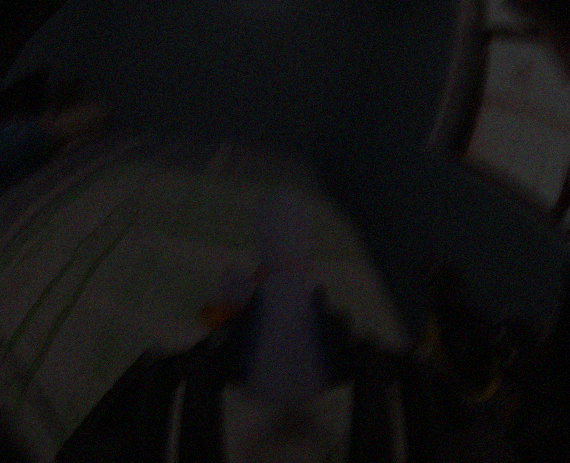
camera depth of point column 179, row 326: 0.283 m
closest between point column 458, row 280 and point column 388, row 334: point column 458, row 280
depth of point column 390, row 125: 1.083 m
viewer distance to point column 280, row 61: 1.151 m
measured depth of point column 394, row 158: 1.041 m
